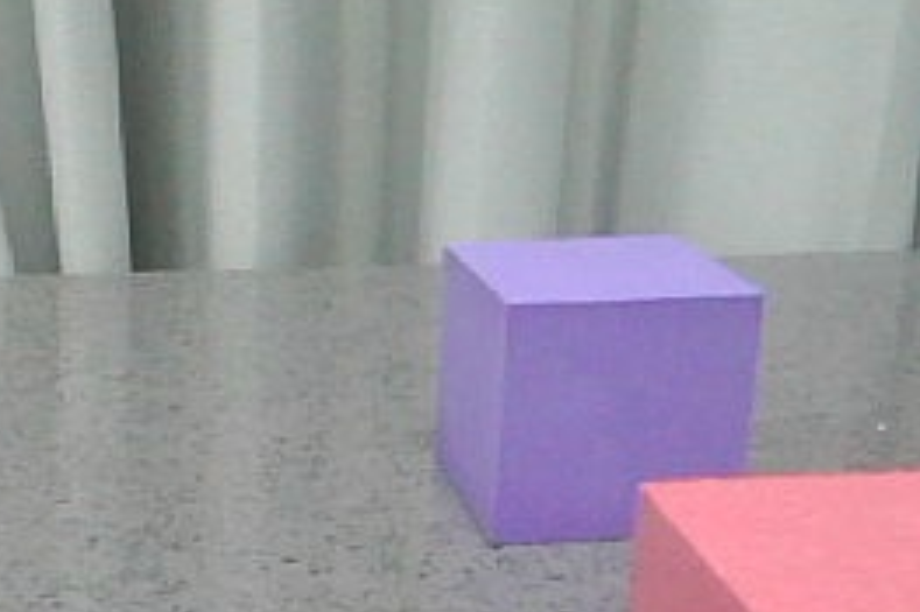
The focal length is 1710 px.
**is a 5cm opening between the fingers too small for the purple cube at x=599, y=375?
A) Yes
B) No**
A

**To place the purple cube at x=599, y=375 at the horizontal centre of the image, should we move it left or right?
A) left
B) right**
A

